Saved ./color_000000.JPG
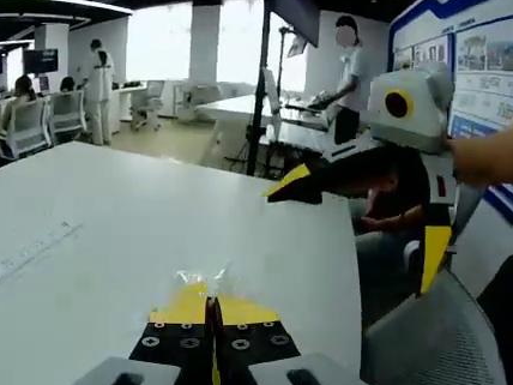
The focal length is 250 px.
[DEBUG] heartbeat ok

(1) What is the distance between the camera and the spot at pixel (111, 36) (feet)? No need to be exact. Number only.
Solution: 14
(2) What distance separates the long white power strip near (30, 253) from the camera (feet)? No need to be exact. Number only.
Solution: 1
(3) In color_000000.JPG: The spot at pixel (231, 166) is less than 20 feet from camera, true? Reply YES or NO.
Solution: YES
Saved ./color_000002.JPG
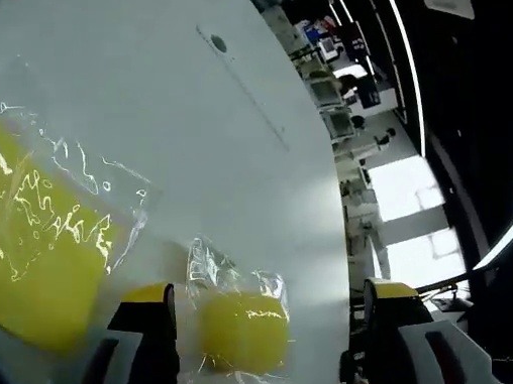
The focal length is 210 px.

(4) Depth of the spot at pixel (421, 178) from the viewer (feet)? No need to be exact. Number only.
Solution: 14
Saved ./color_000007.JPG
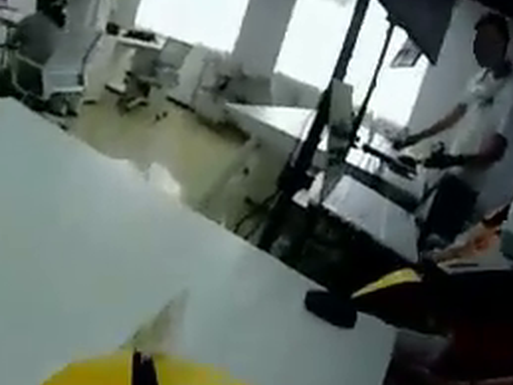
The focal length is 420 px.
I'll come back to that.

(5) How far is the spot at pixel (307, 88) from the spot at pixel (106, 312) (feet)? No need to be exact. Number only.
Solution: 14
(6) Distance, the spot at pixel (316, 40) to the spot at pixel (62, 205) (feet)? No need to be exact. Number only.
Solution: 15
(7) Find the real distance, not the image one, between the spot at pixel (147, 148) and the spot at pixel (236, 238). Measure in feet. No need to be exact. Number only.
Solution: 10
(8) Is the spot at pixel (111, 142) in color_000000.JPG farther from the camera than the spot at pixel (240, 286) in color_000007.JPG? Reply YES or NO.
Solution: YES
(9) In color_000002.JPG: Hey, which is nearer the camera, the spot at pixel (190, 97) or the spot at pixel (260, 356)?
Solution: spot at pixel (260, 356)
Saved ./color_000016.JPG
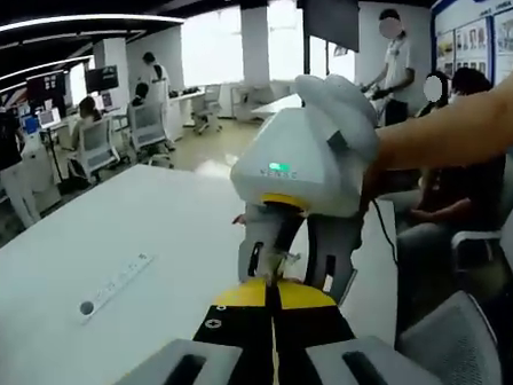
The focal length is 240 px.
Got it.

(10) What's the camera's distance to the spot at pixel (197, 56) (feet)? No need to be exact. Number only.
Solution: 16
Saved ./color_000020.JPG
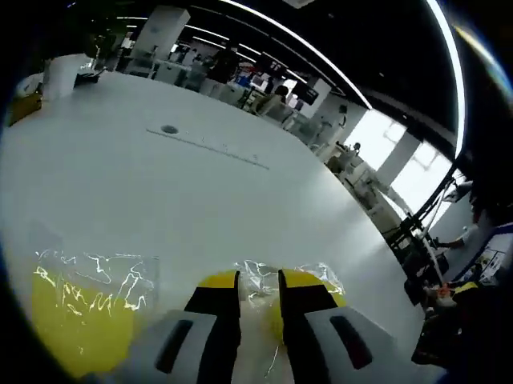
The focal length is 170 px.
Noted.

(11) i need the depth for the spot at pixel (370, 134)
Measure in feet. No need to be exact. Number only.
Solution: 14
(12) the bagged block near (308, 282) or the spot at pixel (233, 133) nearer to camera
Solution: bagged block near (308, 282)
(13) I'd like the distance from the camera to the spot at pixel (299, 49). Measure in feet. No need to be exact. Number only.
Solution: 12
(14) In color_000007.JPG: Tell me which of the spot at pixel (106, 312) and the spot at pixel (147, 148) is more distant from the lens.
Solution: spot at pixel (147, 148)
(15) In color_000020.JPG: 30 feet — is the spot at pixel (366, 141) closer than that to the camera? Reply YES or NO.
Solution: YES
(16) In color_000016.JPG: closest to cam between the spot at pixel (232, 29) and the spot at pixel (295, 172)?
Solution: spot at pixel (295, 172)
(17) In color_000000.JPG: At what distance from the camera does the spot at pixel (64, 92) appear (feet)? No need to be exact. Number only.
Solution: 7
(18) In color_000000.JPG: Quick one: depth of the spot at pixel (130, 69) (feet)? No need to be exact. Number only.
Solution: 15
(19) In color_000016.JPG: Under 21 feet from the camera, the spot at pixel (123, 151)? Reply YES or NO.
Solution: YES
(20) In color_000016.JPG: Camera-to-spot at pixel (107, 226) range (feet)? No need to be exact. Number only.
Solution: 2
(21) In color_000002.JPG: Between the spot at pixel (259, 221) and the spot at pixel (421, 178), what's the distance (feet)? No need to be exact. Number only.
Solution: 19
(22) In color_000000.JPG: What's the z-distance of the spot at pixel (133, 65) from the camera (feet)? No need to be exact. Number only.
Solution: 15
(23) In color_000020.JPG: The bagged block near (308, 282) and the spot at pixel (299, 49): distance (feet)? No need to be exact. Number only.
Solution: 20
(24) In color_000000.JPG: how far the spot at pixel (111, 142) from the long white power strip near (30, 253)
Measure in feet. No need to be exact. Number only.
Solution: 12
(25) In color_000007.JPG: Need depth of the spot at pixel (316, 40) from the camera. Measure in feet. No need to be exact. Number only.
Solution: 15
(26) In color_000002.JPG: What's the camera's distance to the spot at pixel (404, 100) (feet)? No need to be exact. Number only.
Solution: 15
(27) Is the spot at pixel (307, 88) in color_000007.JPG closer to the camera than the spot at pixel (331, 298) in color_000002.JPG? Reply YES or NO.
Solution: NO
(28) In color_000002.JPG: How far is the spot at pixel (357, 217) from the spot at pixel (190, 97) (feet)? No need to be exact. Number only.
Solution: 16
